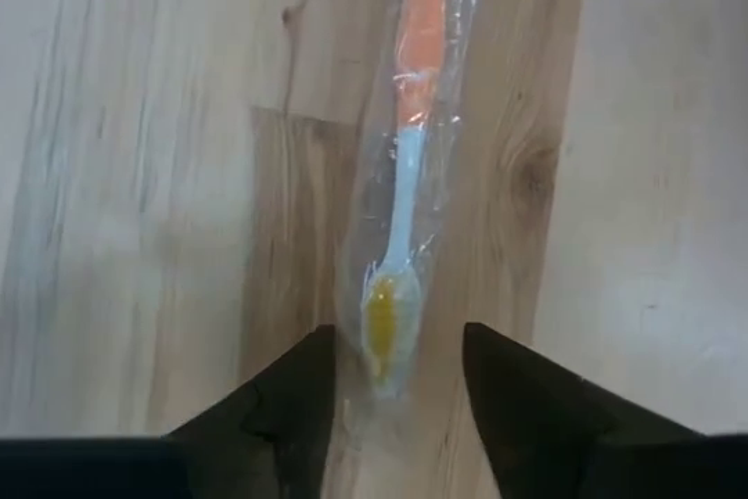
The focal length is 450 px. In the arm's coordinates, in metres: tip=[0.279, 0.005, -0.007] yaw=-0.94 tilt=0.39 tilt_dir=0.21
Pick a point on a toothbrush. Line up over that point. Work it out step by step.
Toothbrush: pixel (392, 289)
Where the gripper would land: (404, 332)
Gap right in the image ~ -0.003 m
Gap up in the image ~ 0.011 m
Image right, in the arm's axes = (cos(yaw), sin(yaw)) = (cos(-0.94), sin(-0.94)) = (0.590, -0.808)
Image up, in the arm's axes = (-sin(yaw), cos(yaw)) = (0.808, 0.590)
Move = gap right * image right + gap up * image up = -0.003 * (0.590, -0.808) + 0.011 * (0.808, 0.590) = (0.007, 0.009) m
New position = tip + move = (0.279, 0.005) + (0.007, 0.009) = (0.286, 0.014) m
Distance to move = sqrt(0.007**2 + 0.009**2) = 0.011 m
Lined up before moving (within 0.02 m)? 0.011 < 0.02, so yes
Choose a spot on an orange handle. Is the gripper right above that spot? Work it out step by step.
Orange handle: pixel (423, 22)
Where the gripper would land: (404, 332)
Gap right in the image ~ 0.007 m
Gap up in the image ~ 0.079 m
Image right, in the arm's axes = (cos(yaw), sin(yaw)) = (cos(-0.94), sin(-0.94)) = (0.590, -0.808)
Image up, in the arm's axes = (-sin(yaw), cos(yaw)) = (0.808, 0.590)
Move = gap right * image right + gap up * image up = 0.007 * (0.590, -0.808) + 0.079 * (0.808, 0.590) = (0.068, 0.041) m
New position = tip + move = (0.279, 0.005) + (0.068, 0.041) = (0.347, 0.046) m
Distance to move = sqrt(0.068**2 + 0.041**2) = 0.079 m
Lined up (within 0.02 m)? 0.079 >= 0.02, so no
